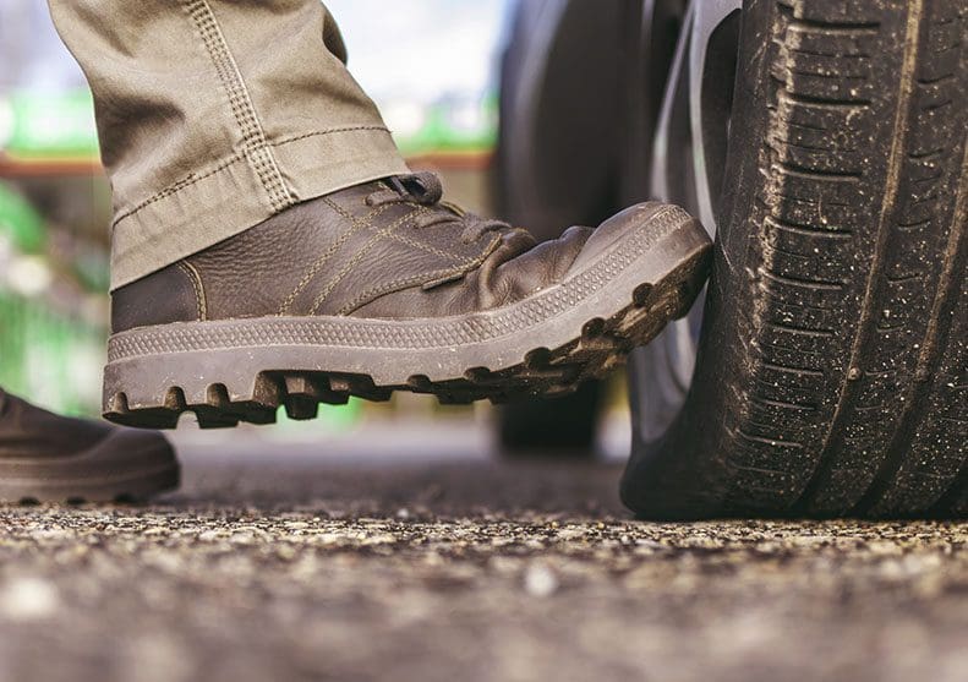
1. How long would the brown leather boot located at (393, 306) be if I held it up to a ruler? Report lengths in metres. Format: JSON
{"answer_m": 0.294}
2. Looking at the brown leather boot located at (393, 306), how wide is it? Report lengths in metres. Format: JSON
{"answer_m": 0.101}
3. Quick one: depth of the boot upper located at (355, 262)? Report lengths in metres. Format: JSON
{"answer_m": 0.840}
4. the depth at the pants cuff located at (244, 197)? Report lengths in metres. Format: JSON
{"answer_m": 0.847}
